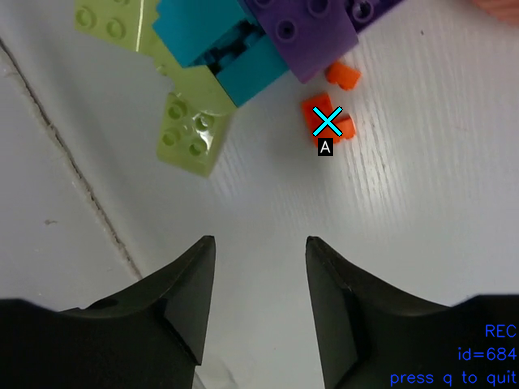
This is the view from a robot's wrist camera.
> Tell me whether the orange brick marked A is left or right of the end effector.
right
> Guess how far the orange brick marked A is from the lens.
181 millimeters
